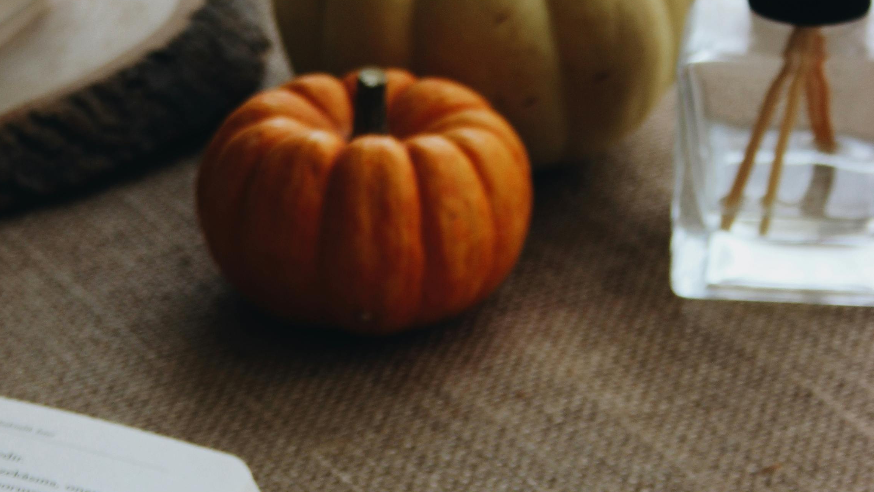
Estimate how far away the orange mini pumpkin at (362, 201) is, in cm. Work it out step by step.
Opposite edges: (195, 199), (531, 199)
Actual size ≈ 7.9 cm
Apparent size = 531 - 195 = 336 px
Focal length ≈ 3640 px
Distance = focal length × actual size / apparent size = 3640 × 7.9 / 336 = 85.6 cm
